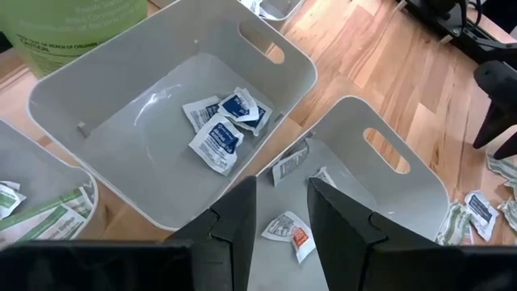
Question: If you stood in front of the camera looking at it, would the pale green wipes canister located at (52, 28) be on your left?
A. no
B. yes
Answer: A

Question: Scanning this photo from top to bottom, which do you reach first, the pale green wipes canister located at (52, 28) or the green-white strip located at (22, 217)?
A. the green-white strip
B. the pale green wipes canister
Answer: B

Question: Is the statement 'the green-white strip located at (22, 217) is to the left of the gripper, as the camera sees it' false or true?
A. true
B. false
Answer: A

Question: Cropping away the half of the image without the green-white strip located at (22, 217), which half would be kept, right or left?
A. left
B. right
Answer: A

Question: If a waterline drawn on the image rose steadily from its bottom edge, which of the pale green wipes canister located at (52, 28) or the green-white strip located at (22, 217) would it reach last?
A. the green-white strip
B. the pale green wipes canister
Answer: B

